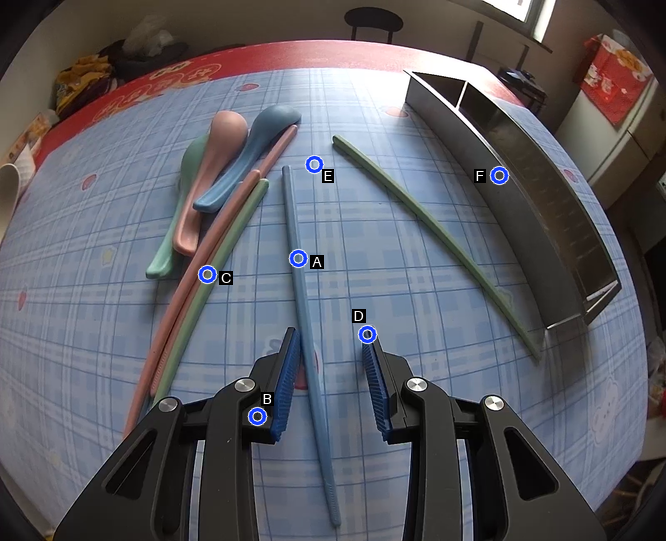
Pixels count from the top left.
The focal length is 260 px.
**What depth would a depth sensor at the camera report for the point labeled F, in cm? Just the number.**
14.5

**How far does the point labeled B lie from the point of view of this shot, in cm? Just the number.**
6.7

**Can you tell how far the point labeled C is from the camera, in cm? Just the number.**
13.3

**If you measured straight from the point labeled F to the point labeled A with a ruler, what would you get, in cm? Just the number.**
15.3

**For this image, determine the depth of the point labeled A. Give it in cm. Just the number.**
14.4

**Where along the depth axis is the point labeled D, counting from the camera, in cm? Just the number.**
11.2

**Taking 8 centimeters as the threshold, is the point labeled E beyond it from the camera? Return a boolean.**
true

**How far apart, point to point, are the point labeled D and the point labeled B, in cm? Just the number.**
6.1

